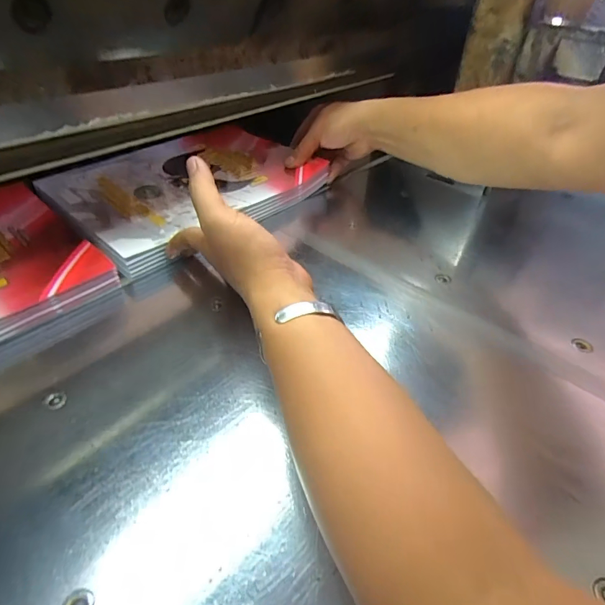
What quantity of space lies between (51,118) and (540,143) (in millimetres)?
400

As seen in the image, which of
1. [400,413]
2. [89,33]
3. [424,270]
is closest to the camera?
[400,413]

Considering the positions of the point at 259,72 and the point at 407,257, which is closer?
the point at 259,72

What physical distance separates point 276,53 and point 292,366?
32.6 centimetres

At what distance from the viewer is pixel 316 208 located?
0.58 meters

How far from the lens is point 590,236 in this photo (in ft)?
2.04

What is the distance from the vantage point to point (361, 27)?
1.511 feet

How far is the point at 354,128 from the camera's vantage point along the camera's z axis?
50.2cm

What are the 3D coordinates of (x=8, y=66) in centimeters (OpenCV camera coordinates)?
(-18.2, -14.6, 25.0)

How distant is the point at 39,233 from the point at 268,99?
0.28 metres

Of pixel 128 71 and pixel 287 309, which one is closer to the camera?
pixel 287 309

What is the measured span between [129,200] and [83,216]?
5.7cm

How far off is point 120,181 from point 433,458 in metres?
0.47

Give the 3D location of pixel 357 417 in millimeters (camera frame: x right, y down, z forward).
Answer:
(30, 62, 220)

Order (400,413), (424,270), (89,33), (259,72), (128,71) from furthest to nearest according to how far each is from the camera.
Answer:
(424,270) → (259,72) → (128,71) → (89,33) → (400,413)

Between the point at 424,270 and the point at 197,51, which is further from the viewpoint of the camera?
the point at 424,270

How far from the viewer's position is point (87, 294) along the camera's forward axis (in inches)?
14.77

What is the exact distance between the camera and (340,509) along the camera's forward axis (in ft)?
0.58

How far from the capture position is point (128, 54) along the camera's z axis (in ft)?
0.99

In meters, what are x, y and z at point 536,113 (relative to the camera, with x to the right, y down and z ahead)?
(0.212, -0.171, 0.367)

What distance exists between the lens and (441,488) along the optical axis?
0.612ft

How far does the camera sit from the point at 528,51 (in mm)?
509

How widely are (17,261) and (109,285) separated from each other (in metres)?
0.09
